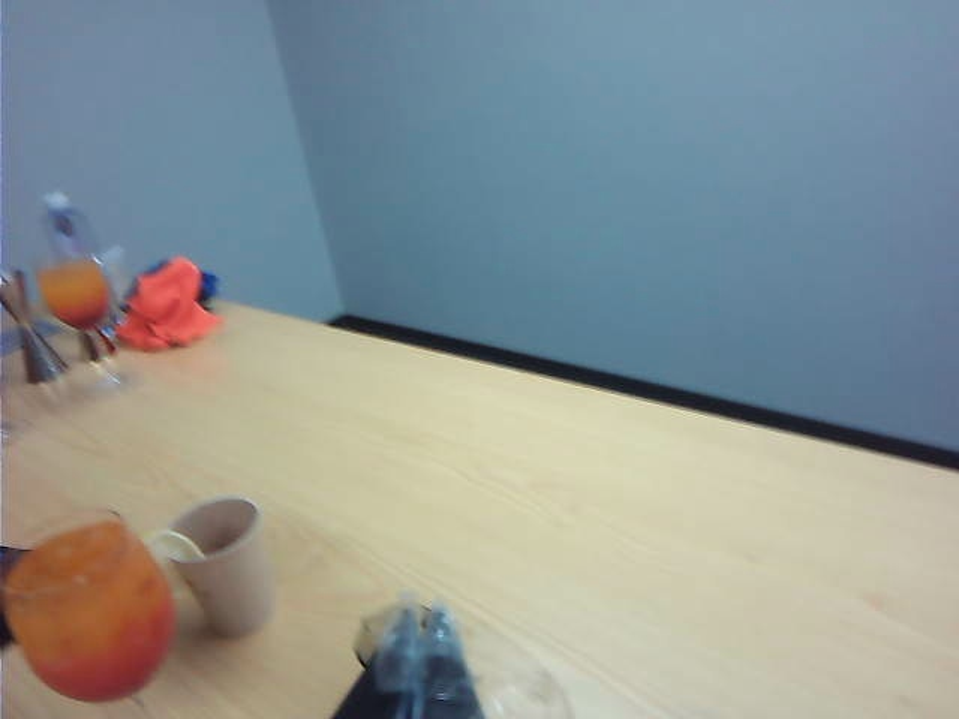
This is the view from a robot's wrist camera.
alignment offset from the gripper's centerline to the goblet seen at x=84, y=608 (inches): left 8.1 / down 8.6
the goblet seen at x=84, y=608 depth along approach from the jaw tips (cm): 17.0
